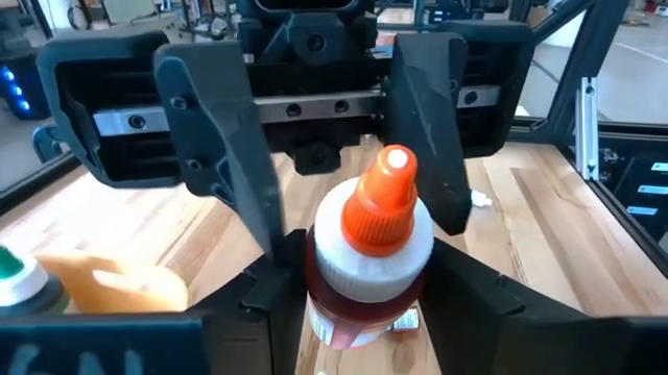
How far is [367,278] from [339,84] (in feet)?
0.330

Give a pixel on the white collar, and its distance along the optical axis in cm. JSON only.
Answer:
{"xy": [367, 273], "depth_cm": 7.6}

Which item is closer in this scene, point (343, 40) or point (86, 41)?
point (86, 41)

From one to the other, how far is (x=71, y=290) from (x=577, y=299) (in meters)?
0.420

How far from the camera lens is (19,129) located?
2553mm

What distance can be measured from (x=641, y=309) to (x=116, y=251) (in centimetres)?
50.6

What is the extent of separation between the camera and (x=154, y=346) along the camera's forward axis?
35mm

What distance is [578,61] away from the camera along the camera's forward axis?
0.483 metres

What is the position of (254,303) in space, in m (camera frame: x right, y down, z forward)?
(-0.015, 0.020, 0.061)

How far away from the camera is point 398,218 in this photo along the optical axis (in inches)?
2.76

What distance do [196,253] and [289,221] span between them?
10.6 centimetres

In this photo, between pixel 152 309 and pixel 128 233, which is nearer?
pixel 152 309

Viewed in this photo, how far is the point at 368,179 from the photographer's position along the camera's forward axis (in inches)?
2.74

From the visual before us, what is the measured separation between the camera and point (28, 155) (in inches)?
87.42

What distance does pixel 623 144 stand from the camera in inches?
21.15

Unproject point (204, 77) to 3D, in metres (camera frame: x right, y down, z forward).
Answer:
(-0.042, -0.036, 0.107)

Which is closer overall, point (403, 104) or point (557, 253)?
point (403, 104)

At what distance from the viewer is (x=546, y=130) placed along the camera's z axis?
547mm
